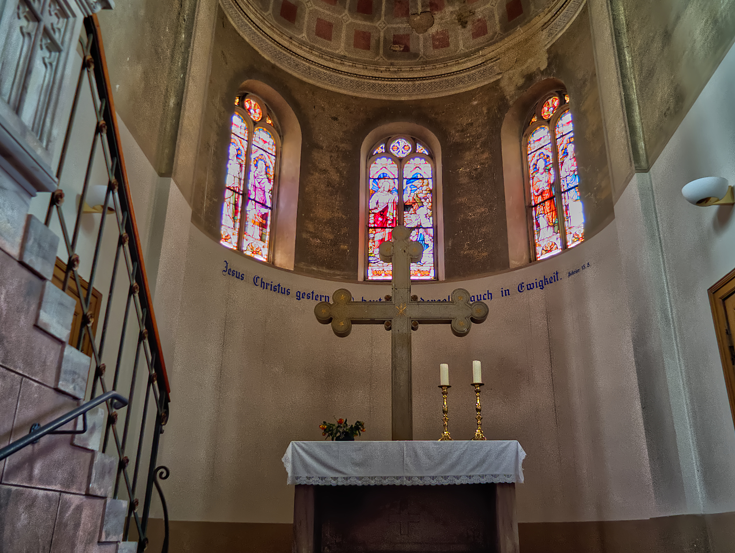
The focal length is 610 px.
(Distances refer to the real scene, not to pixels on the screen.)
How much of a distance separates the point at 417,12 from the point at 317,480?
8624 mm

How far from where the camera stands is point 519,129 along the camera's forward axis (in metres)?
9.63

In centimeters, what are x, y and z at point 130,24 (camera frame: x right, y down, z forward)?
(-237, -253, 619)

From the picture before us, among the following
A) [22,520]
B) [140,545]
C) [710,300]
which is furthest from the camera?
[710,300]

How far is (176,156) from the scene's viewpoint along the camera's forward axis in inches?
277

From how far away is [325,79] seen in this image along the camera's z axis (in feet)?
33.3

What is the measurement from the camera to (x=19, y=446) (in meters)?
2.03

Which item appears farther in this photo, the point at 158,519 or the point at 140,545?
the point at 158,519

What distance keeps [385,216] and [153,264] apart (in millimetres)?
4348

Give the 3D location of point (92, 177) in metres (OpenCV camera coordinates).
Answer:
(-2.46, -0.89, 5.57)

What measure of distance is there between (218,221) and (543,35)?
5.61 metres

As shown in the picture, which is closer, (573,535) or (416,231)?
(573,535)

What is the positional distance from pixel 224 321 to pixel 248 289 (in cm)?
61

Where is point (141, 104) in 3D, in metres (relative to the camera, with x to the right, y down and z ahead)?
(-2.37, -1.80, 6.49)

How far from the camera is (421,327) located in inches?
345

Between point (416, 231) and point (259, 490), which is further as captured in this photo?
point (416, 231)

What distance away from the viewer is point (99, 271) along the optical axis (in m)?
5.57

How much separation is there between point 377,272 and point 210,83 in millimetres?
3605

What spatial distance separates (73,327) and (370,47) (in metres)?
7.38

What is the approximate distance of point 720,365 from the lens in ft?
16.4

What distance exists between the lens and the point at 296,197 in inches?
366

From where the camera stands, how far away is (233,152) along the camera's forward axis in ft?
29.3

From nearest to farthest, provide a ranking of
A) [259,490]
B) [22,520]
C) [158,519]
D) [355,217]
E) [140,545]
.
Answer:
[22,520] < [140,545] < [158,519] < [259,490] < [355,217]
